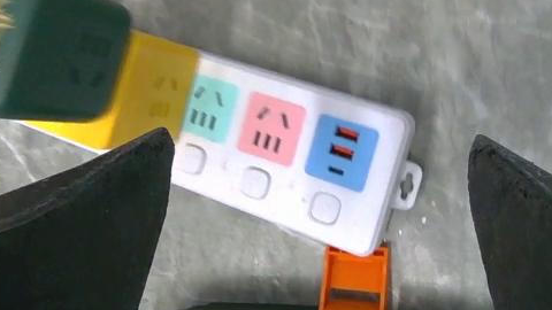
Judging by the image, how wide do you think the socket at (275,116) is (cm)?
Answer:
3.3 centimeters, roughly.
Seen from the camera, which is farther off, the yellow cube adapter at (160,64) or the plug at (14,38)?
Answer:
The more distant is the yellow cube adapter.
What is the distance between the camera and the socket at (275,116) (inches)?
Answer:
10.8 inches or so.
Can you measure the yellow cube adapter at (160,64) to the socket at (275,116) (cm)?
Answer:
It's about 6.7 centimeters.
